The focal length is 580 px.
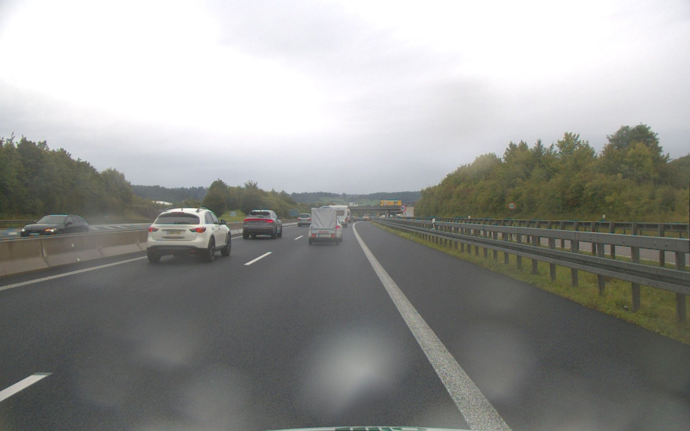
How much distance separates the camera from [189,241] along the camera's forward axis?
17.0 metres

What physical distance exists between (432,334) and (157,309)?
176 inches

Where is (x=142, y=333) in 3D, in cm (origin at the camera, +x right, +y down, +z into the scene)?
(-262, 146, 728)

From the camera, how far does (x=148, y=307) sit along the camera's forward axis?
9.42m

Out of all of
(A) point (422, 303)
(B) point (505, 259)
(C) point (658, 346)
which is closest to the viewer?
(C) point (658, 346)

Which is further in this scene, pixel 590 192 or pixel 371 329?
pixel 590 192

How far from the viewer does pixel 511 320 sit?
8.50m

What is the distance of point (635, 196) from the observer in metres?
44.1

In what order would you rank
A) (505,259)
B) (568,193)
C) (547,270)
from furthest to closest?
1. (568,193)
2. (505,259)
3. (547,270)

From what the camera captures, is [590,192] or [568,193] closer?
[590,192]

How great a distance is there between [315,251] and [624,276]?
15613 mm

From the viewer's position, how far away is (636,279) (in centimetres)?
939

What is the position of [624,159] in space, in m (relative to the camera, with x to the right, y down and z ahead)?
(25.24, -4.61, 53.45)

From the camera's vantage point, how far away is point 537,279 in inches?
528

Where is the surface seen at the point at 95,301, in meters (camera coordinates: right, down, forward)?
(-4.43, 1.47, 10.05)

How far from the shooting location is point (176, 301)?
1019 cm

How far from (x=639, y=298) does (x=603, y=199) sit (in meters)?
40.2

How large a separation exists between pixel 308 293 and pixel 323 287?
86 cm

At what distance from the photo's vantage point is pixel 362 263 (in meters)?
18.0

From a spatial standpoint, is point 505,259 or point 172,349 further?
point 505,259

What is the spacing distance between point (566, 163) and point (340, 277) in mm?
63317

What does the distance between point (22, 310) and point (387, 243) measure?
22429 millimetres

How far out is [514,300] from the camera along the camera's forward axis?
10.3 meters
